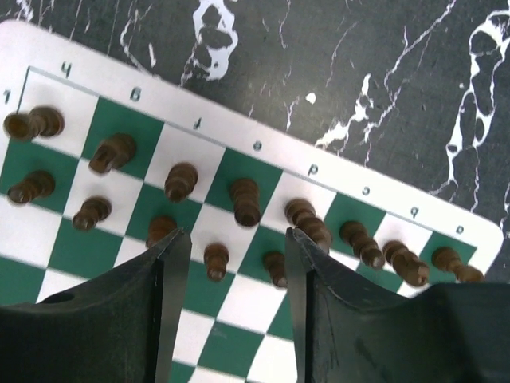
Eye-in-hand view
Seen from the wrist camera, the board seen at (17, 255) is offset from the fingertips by 13 centimeters to the left.
